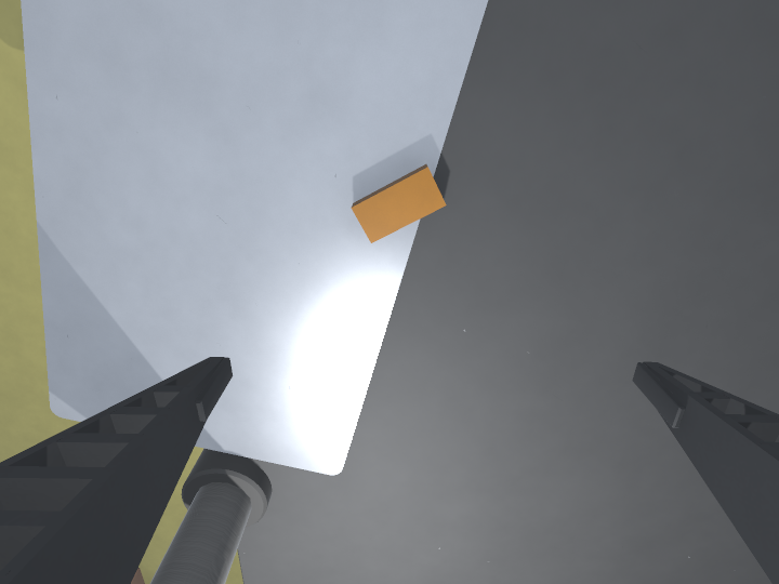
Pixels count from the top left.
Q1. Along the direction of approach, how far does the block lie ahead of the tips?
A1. The block lies ahead of the gripper tips, along the gripper axis, by 0.226 m.

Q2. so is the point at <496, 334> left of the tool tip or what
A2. No

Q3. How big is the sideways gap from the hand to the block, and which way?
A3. The left/right displacement of the block relative to the tool tip is 0.006 m to the left.

